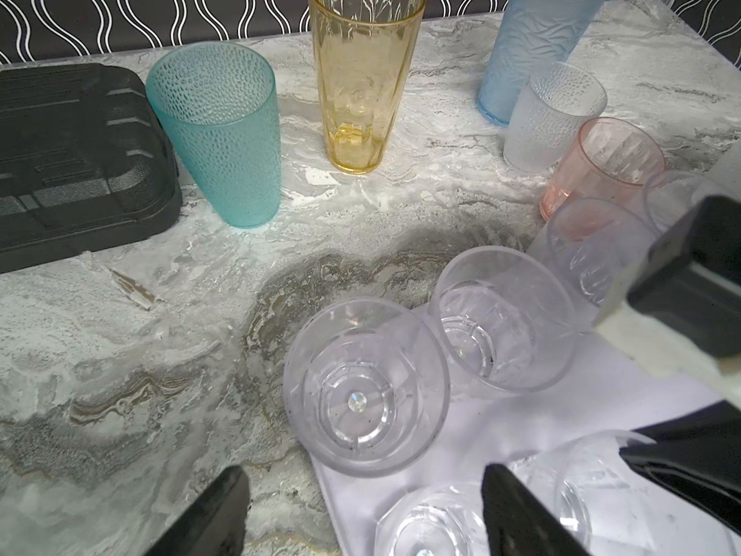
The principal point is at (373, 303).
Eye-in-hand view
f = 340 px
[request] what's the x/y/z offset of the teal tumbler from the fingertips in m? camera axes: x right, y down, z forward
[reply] [-0.113, -0.192, 0.156]
